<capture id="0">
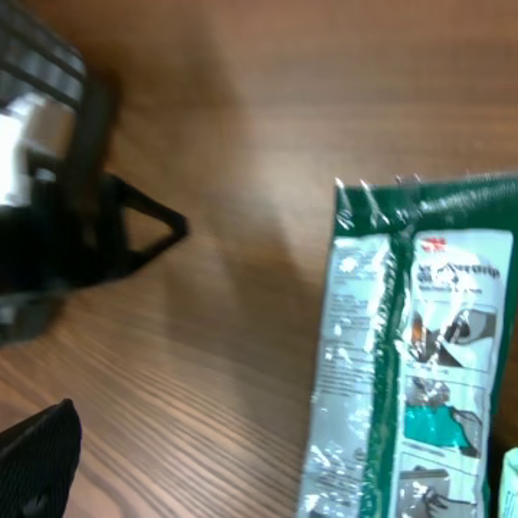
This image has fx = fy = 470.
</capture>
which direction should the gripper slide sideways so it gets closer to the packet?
right
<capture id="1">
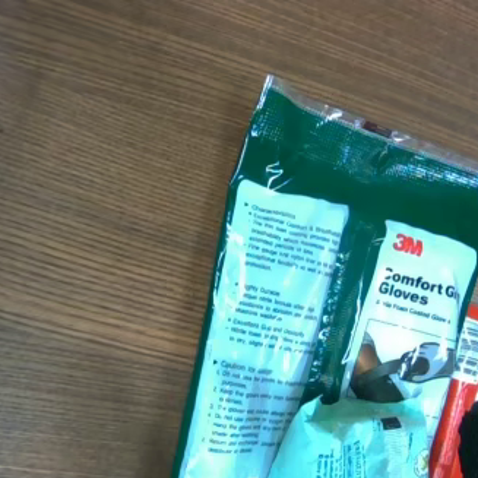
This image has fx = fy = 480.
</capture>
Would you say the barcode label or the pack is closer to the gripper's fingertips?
pack
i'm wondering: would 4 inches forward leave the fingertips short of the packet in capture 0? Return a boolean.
true
